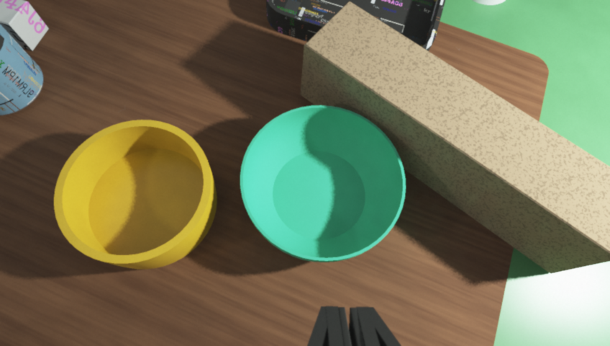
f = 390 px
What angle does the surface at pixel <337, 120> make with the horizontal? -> 76 degrees.
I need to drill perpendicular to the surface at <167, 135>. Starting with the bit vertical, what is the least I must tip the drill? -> 88 degrees.
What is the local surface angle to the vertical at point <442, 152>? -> 0 degrees.
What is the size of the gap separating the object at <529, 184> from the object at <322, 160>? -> 5 millimetres.
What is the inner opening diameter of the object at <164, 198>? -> 84 millimetres.
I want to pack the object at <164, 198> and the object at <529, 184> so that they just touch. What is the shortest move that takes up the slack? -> 92 millimetres.
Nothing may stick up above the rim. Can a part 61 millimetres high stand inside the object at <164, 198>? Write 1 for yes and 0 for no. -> 0
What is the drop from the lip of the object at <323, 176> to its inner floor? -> 32 millimetres.
